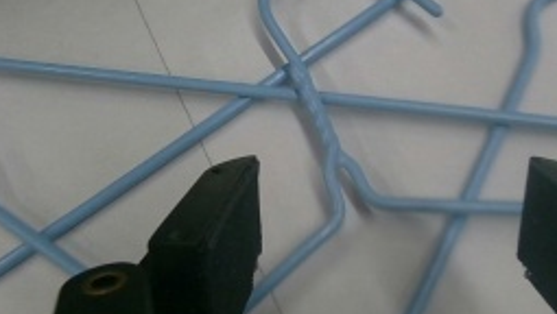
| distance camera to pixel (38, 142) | 17.7 cm |
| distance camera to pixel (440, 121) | 15.8 cm |
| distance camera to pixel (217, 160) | 16.5 cm |
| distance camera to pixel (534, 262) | 8.7 cm |
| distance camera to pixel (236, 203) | 8.4 cm |
